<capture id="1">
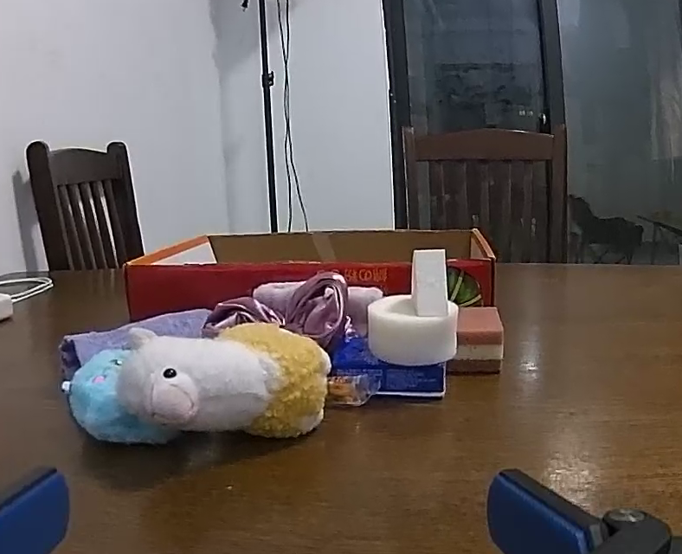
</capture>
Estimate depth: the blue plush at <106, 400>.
34.1 centimeters

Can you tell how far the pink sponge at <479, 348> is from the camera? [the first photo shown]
45.6 centimeters

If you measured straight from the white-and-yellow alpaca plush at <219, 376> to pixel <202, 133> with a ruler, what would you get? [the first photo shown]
186.9 centimeters

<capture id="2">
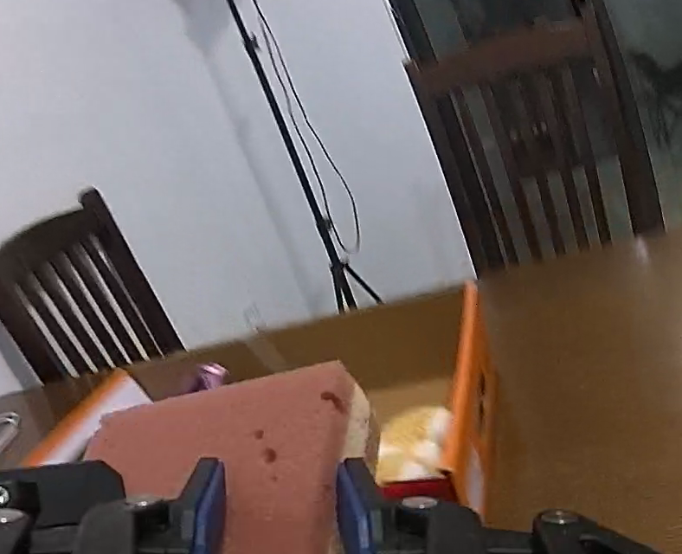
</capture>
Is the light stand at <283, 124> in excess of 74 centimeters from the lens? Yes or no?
yes

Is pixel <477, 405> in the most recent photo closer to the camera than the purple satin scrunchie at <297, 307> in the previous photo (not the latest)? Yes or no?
yes

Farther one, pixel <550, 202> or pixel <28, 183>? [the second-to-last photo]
pixel <550, 202>

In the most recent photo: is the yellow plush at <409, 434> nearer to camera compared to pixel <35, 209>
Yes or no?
yes

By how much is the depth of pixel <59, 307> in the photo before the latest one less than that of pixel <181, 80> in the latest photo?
103.4 centimeters

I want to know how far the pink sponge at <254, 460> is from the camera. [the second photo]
14.7 centimeters

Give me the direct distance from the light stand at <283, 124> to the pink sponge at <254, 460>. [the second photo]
173.9 centimeters

